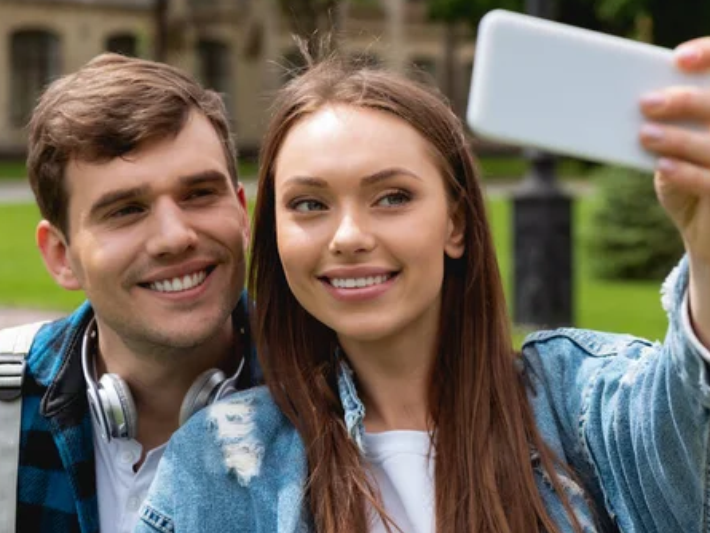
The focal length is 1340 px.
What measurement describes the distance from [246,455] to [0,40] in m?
33.5

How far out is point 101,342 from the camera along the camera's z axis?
263cm

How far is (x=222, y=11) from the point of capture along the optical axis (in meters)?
37.3

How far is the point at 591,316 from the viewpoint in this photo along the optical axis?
10629mm

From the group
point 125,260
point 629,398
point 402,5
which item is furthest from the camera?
point 402,5

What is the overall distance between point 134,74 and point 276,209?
0.60m

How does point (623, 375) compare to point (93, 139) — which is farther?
point (93, 139)

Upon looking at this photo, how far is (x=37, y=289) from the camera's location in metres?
12.4

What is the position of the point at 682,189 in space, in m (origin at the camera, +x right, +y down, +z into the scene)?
(0.37, -0.09, 1.49)

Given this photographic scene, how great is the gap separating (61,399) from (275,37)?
37.3 m

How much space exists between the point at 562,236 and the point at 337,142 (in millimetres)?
7631

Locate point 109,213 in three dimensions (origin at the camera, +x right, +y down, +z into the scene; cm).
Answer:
(-45, -10, 245)

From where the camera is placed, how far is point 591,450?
197 centimetres

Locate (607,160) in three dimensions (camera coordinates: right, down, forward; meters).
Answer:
(0.28, -0.12, 1.46)

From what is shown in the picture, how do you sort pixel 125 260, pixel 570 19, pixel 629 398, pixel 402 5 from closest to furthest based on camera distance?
1. pixel 629 398
2. pixel 125 260
3. pixel 570 19
4. pixel 402 5

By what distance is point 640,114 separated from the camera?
1.45 metres

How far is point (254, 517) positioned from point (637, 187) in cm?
1120

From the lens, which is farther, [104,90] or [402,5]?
[402,5]

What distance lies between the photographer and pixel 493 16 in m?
1.46

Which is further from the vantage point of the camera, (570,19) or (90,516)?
(570,19)

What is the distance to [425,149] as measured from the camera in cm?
206

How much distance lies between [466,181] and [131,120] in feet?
2.16

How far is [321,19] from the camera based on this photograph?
98.7 ft
